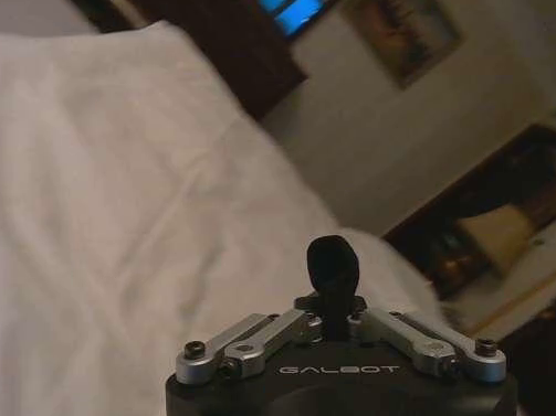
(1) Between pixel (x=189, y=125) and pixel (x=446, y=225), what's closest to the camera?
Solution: pixel (x=189, y=125)
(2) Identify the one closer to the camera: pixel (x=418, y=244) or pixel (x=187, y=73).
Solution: pixel (x=187, y=73)
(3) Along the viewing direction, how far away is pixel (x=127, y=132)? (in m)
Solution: 0.61
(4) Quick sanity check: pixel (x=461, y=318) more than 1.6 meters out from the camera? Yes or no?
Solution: yes
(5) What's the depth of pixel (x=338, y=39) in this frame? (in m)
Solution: 3.31
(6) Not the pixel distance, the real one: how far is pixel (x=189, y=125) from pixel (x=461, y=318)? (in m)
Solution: 2.06
